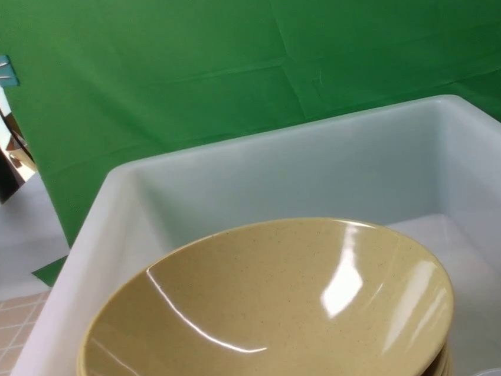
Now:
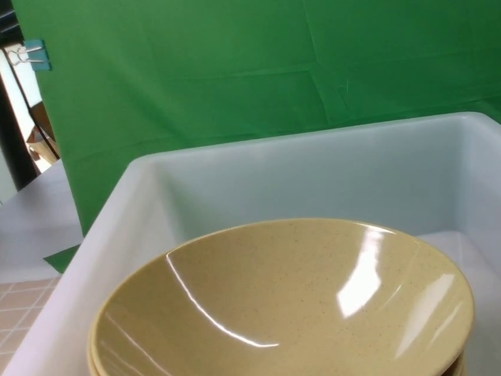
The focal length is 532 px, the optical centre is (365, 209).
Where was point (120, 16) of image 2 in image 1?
[83, 26]
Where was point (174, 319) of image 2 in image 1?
[163, 332]
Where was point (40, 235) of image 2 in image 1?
[26, 249]
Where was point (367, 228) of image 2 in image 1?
[348, 224]
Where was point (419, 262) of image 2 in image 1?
[400, 255]
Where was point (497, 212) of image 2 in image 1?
[477, 194]
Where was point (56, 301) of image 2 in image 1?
[43, 325]
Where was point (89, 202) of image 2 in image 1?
[72, 214]
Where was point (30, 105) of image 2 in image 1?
[4, 115]
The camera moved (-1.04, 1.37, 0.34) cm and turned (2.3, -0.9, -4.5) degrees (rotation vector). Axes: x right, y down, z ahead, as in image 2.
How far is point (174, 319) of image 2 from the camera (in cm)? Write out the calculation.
Match in image 1: (163, 332)
Lens distortion: small
Corrected for the turn = (163, 332) rotated by (-2.3, 0.9, 4.5) degrees = (161, 338)
Parallax in y = 338 − 319 = 19 px
Pixels from centre = 338 − 209 = 129 px
Depth = (focal length × move down − pixels from centre × move ahead) ÷ parallax = (532 × 1.37 − 129 × 0.34) ÷ 19 = (728.84 − 43.86) ÷ 19 = 684.98 ÷ 19 = 36.1 cm
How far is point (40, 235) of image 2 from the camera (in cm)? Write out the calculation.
Match in image 1: (26, 249)
Lens distortion: small
Corrected for the turn = (26, 249) rotated by (-2.3, 0.9, 4.5) degrees = (34, 244)
Parallax in y = 244 − 235 = 9 px, too small to triangulate
Depth ≈ 79.6 cm
